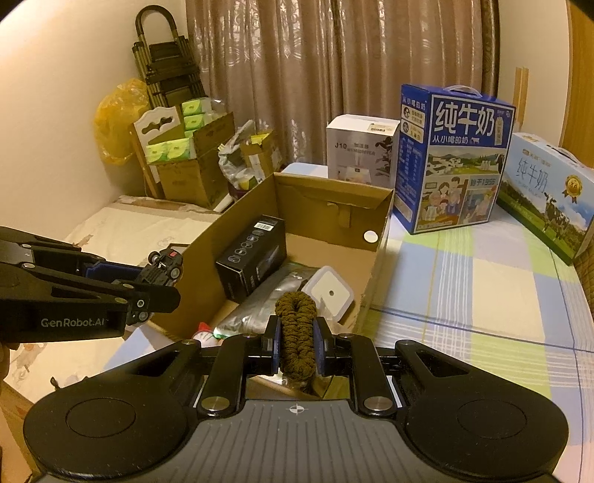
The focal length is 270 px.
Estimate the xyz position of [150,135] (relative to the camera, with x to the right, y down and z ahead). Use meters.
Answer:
(-0.772, -0.645, 1.216)

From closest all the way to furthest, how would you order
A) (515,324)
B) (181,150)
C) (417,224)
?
(515,324) → (417,224) → (181,150)

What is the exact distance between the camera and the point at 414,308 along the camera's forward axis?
1.281 feet

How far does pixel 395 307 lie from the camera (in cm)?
39.7

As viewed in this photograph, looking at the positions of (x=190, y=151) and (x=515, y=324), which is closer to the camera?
(x=515, y=324)

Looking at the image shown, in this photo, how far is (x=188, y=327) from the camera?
347 mm

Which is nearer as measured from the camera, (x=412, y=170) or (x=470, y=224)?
(x=412, y=170)

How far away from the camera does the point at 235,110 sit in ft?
5.477

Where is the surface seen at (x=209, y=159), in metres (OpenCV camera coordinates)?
(-0.405, -0.454, 1.195)

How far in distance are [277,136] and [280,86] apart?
1.127 feet

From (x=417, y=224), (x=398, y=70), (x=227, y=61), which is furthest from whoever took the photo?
(x=227, y=61)

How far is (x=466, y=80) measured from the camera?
0.984 metres

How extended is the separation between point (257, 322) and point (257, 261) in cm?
10.2

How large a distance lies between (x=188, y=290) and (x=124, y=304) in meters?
0.232

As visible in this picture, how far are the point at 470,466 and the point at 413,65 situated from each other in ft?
5.321

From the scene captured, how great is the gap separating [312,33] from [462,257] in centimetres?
147.3

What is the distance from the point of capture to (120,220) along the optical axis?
1243 millimetres

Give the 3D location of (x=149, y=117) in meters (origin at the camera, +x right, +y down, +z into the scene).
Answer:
(-0.793, -0.754, 1.207)

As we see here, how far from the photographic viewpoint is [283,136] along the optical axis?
1717 mm

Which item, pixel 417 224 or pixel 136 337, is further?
pixel 417 224

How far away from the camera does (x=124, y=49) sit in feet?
3.552

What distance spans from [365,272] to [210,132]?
3.501 ft

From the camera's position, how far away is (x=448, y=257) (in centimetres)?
46.4
